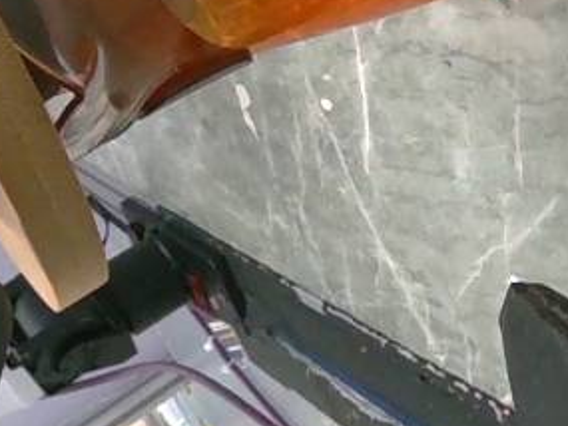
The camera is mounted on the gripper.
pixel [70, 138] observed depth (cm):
16.1
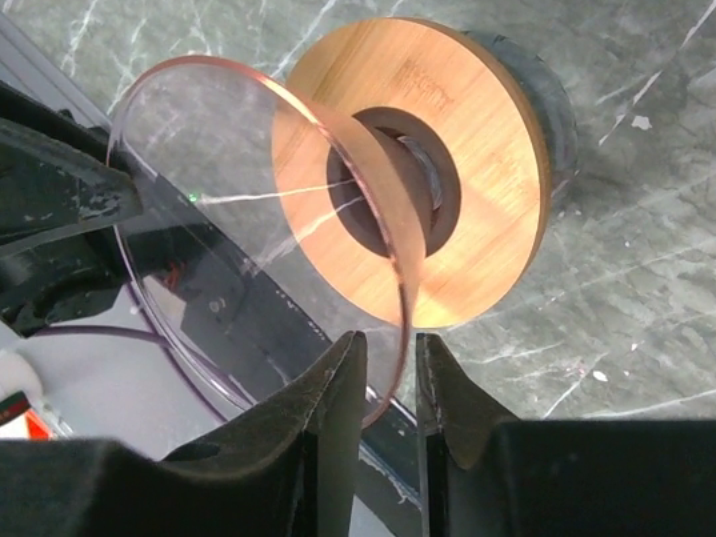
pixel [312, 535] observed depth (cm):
7.7
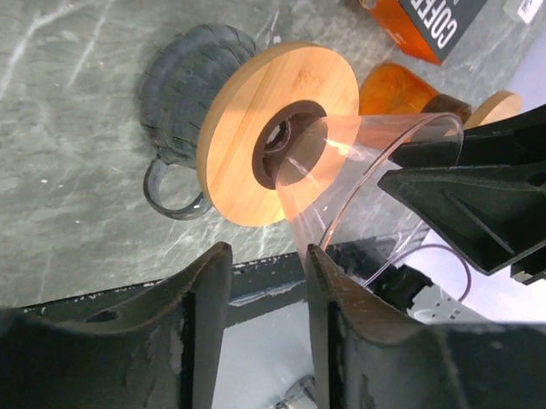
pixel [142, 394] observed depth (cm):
6.1
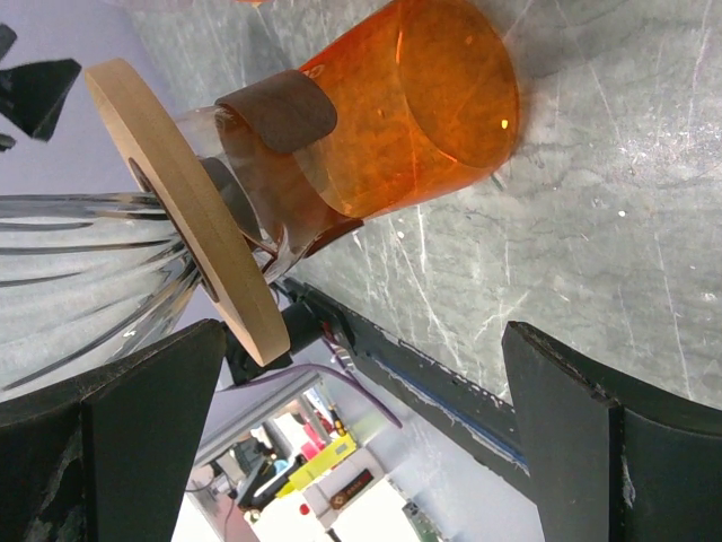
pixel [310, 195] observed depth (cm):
17.4
